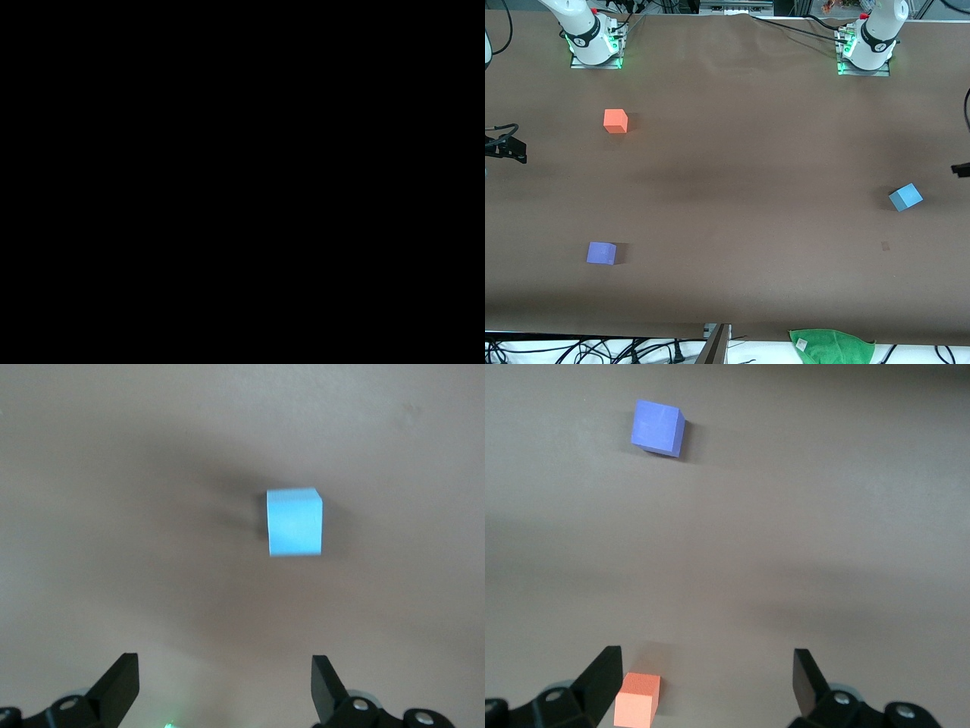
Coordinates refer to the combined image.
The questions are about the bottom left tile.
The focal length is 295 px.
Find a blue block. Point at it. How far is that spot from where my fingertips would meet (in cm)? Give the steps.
Where the fingertips would meet: pixel (226, 660), depth: about 16.4 cm
Blue block: pixel (295, 522), depth: about 31.7 cm
Ahead = object depth - fingertip depth = 31.7 - 16.4 = 15.3 cm
Right of the fingertips: about 6.5 cm
Down from the fingertips: about -9.1 cm
Distance = sqrt(ahead^2 + right^2 + down^2) = sqrt(15.3^2 + 6.5^2 + (-9.1)^2) = 19.0 cm
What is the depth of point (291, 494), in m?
0.340
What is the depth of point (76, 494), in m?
0.384
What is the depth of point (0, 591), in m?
0.464
